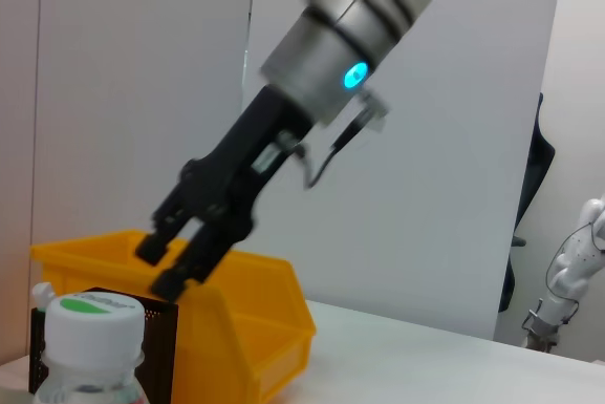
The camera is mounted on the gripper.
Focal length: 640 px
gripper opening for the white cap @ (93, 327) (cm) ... 3.1
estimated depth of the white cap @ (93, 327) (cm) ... 20.3
